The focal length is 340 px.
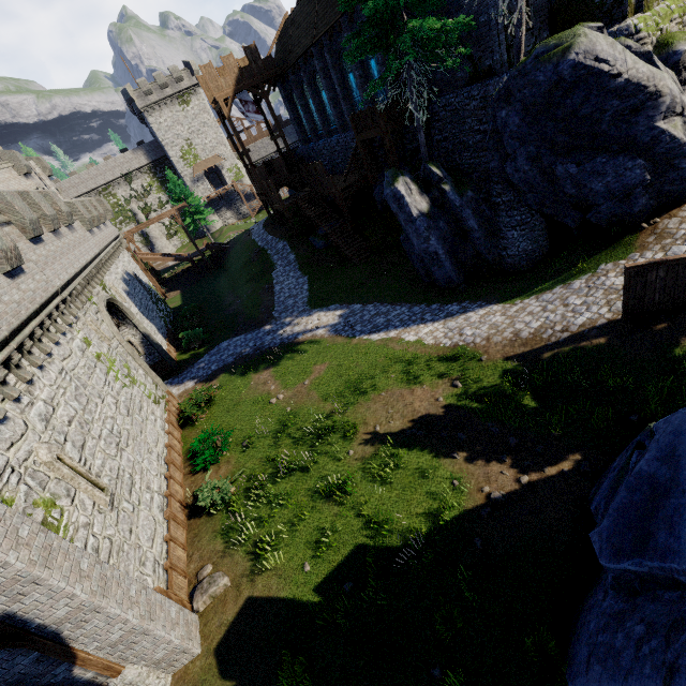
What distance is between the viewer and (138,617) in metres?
7.84

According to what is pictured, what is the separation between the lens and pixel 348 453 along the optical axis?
12250mm

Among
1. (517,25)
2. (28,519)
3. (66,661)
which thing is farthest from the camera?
(517,25)

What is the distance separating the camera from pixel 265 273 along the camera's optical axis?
30047 millimetres

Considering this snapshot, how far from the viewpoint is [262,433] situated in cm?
1526

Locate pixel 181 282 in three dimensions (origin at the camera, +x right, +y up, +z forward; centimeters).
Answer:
(-2022, 759, 4300)

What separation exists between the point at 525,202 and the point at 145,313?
1001 inches

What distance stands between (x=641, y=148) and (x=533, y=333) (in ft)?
22.7

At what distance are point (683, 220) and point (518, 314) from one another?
19.9 ft

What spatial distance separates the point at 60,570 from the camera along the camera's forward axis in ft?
22.2

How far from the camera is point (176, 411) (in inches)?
745

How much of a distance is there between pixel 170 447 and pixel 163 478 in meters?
2.02

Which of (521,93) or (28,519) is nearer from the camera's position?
(28,519)

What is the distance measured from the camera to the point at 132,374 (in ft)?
55.1

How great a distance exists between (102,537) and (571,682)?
35.2 feet

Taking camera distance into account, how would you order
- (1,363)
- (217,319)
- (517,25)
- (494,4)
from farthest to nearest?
1. (217,319)
2. (494,4)
3. (517,25)
4. (1,363)

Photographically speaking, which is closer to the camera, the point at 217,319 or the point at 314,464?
the point at 314,464

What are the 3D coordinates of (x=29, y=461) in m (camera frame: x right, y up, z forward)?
(-7.58, -2.87, 8.30)

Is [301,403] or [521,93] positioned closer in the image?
[521,93]

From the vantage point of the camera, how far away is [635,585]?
221 inches

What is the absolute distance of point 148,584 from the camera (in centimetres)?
950

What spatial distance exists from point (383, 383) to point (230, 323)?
53.0ft

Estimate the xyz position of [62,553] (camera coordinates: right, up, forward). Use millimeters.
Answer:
(-5755, -4325, 7043)
